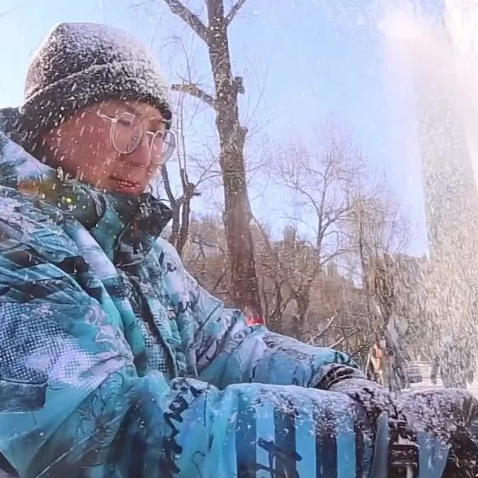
[request] Give me the range from the camera to the eyeglasses. Use centimeters. Format: JSON
[reply] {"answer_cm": 125.7}
[request] Estimate depth: the black glove at (405, 450). Use centimeters. Format: JSON
[reply] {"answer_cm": 85.8}
[request] Give the 3D distance separating the eyeglasses at (135, 135) and the black glove at (405, 450). Use centimeters. Format: JSON
[reply] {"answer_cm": 62.7}
